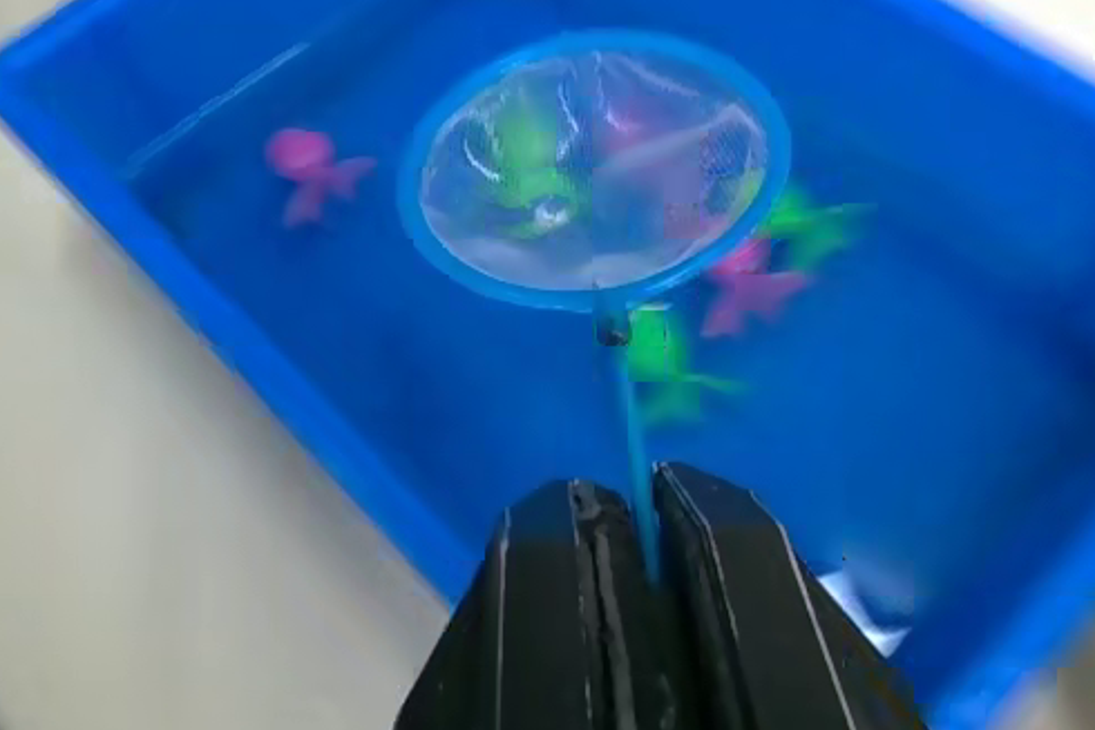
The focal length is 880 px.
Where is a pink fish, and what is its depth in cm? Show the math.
Pixel: (300, 155)
Edges: (288, 179), (368, 157)
Size in the image = √((368 − 288)² + (179 − 157)²) = 83 px
Physical size ≈ 2.8 cm
Distance = focal length × physical size / size in the image = 880 × 2.8 / 83 = 29.7 cm
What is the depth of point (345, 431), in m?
0.19
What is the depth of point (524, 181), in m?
0.18
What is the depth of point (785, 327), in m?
0.25
